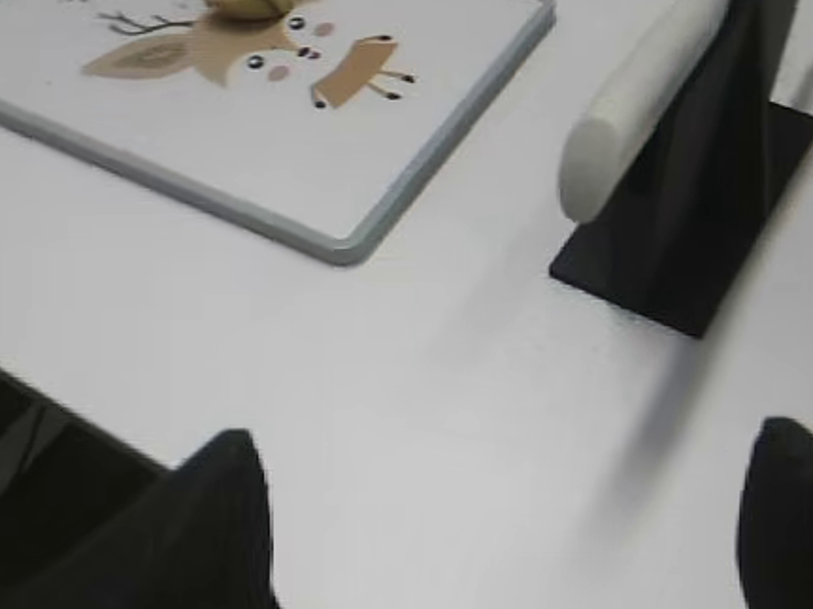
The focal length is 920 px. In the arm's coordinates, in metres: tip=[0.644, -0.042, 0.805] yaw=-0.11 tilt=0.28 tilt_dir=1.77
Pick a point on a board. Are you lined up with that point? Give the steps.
Board: pixel (302, 127)
Where the gripper would land: (556, 246)
Gap right in the picture ≈ -0.143 m
Gap up in the picture ≈ 0.060 m
Picture right, in the arm's axes = (cos(yaw), sin(yaw)) = (cos(-0.11), sin(-0.11)) = (0.994, -0.110)
Picture up, in the arm's axes = (-sin(yaw), cos(yaw)) = (0.110, 0.994)
Move = gap right × picture right + gap up × picture up = -0.143 × (0.994, -0.110) + 0.060 × (0.110, 0.994) = (-0.136, 0.075) m
Target = tip + move = (0.644, -0.042) + (-0.136, 0.075) = (0.508, 0.033) m
Distance to move = √((-0.136)² + 0.075²) = 0.155 m
Lined up (within 0.02 m)? 0.155 ≥ 0.02, so no
